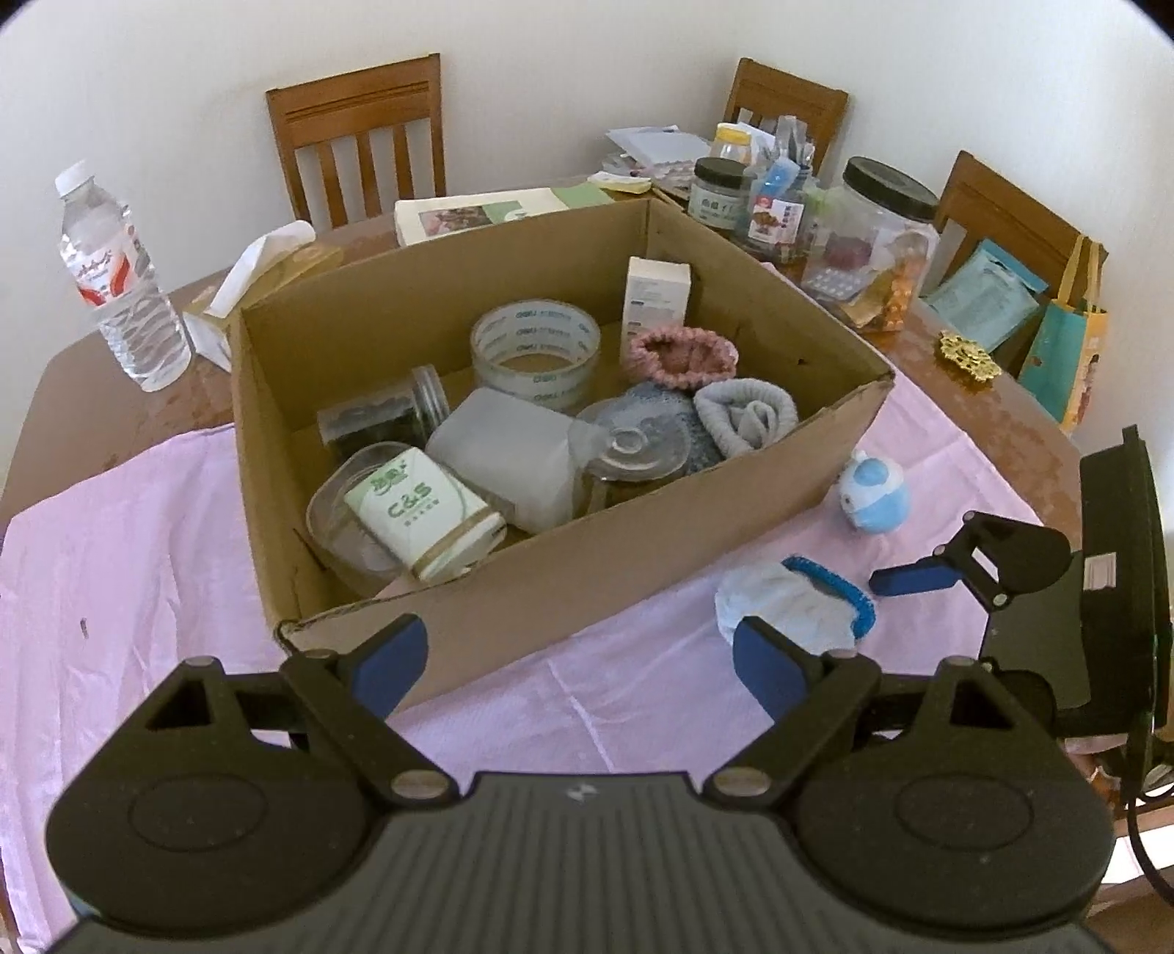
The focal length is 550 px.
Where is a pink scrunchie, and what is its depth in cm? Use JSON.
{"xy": [683, 353], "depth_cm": 30.8}
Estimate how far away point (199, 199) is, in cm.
88.1
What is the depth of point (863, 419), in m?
0.247
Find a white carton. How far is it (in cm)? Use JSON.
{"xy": [655, 294], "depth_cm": 33.5}
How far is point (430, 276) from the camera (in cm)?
31.1
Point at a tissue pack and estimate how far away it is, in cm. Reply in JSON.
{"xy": [423, 514], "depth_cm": 22.8}
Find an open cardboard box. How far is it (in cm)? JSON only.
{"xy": [588, 580], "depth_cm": 21.2}
